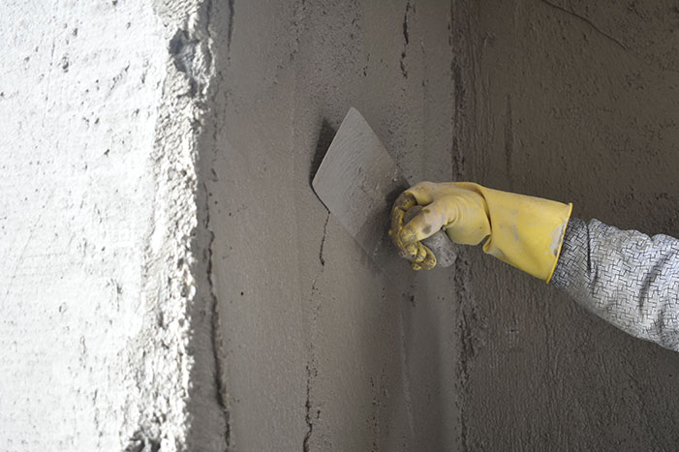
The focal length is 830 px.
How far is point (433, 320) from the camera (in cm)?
124.0
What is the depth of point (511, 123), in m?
1.29
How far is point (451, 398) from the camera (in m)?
1.27
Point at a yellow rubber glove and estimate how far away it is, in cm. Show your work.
Location: (479, 223)
Opposite edges: (390, 213), (563, 234)
Apparent size = sqrt((563 - 390)^2 + (234 - 213)^2) = 174 px
Real size ≈ 22.5 cm
Depth = focal length * real size / apparent size = 830 * 22.5 / 174 = 107.3 cm
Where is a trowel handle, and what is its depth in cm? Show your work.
Location: (436, 242)
Opposite edges: (410, 208), (452, 262)
Apparent size = sqrt((452 - 410)^2 + (262 - 208)^2) = 68 px
Real size ≈ 9.0 cm
Depth = focal length * real size / apparent size = 830 * 9.0 / 68 = 109.9 cm
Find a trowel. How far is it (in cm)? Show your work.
Location: (368, 191)
Opposite edges: (335, 136), (442, 266)
Apparent size = sqrt((442 - 335)^2 + (266 - 136)^2) = 168 px
Real size ≈ 21.4 cm
Depth = focal length * real size / apparent size = 830 * 21.4 / 168 = 105.7 cm
